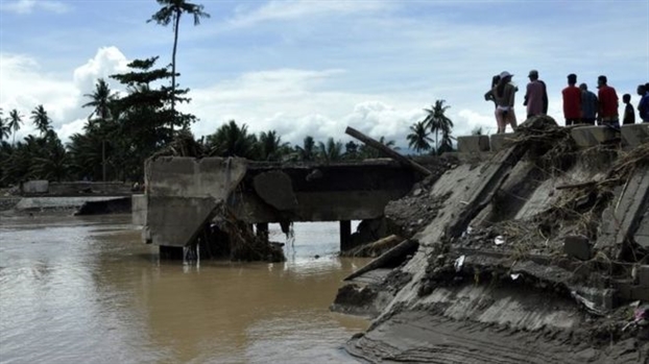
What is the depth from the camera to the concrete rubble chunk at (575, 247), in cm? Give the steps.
Edges: (563, 247), (591, 247)
True size across the line of sight ≈ 31.0 cm
Size in pixels = 591 - 563 = 28 px
Focal length ≈ 770 px
Distance from the camera = focal length * true size / size in pixels = 770 * 31.0 / 28 = 852.5 cm
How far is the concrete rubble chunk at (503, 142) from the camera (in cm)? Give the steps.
Edges: (489, 137), (514, 137)
True size across the line of sight ≈ 38.9 cm
Size in pixels = 514 - 489 = 25 px
Distance from the camera = focal length * true size / size in pixels = 770 * 38.9 / 25 = 1198.1 cm
